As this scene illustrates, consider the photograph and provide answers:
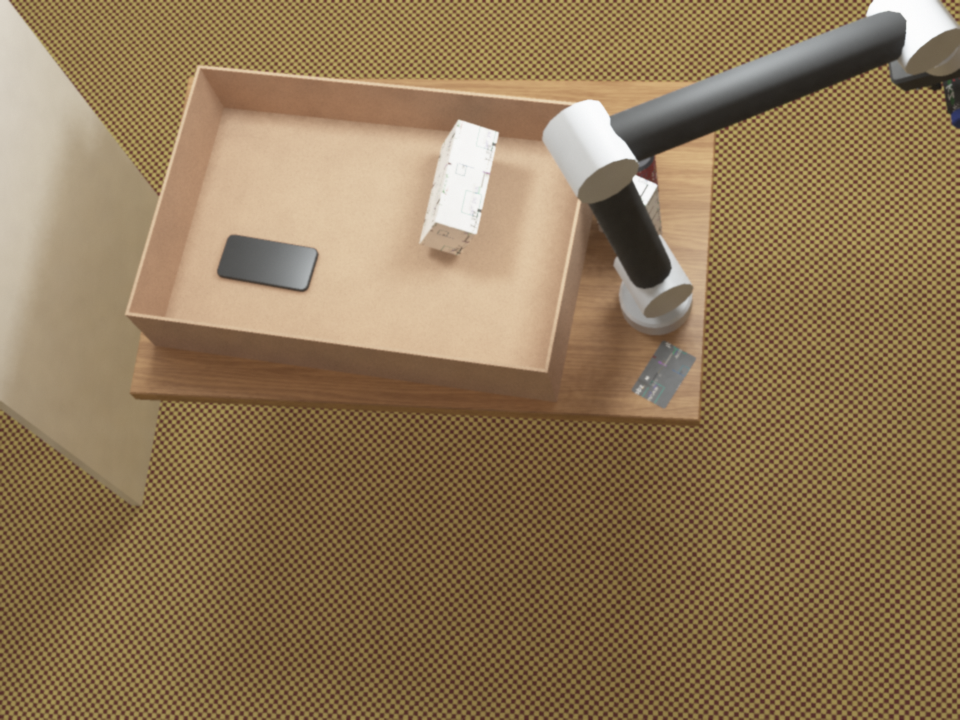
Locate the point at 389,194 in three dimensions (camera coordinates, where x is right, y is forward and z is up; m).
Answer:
(-0.134, 2.300, 0.244)

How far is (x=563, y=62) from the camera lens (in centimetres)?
306.4

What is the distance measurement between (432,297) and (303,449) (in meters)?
0.726

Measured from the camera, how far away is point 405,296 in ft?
7.341

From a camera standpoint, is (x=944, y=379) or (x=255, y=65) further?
(x=255, y=65)

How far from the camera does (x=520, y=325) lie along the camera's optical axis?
219.4 cm

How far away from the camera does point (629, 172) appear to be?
170.6cm

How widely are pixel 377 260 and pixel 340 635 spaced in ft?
2.574

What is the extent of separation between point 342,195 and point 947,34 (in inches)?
36.30

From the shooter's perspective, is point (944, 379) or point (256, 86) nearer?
point (256, 86)

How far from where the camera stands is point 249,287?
2.281 m

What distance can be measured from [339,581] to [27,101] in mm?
983

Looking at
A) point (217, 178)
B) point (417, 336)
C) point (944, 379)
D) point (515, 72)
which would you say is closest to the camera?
point (417, 336)

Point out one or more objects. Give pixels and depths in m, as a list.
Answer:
- phone [268, 263]: 2.281 m
- card [663, 374]: 2.139 m

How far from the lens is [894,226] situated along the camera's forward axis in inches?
111.69

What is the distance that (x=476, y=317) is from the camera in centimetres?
220.9

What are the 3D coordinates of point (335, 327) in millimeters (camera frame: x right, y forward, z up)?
(-208, 2237, 47)

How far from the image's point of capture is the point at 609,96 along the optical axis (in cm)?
230.5
